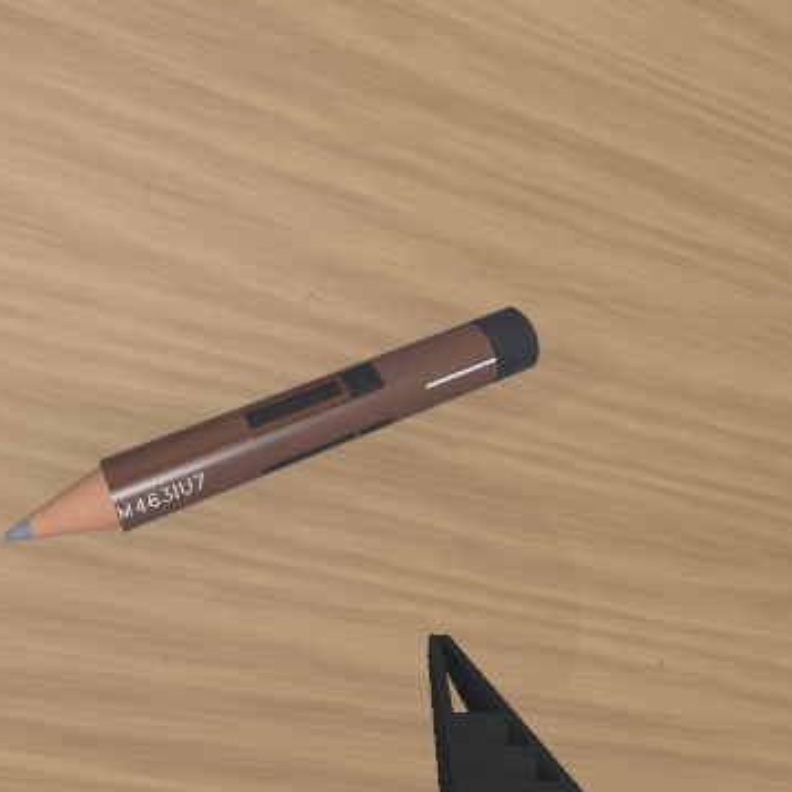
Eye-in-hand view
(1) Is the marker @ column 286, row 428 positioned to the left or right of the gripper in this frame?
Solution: To grasp the marker @ column 286, row 428, the jaws have to slide right.
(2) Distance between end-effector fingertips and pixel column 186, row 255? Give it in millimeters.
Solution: The distance separating pixel column 186, row 255 from the fingertips is 86 mm.
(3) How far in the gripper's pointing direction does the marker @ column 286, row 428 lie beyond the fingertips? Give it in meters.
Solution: Along where the gripper points, the separation between its tips and the marker @ column 286, row 428 is 0.053 m.
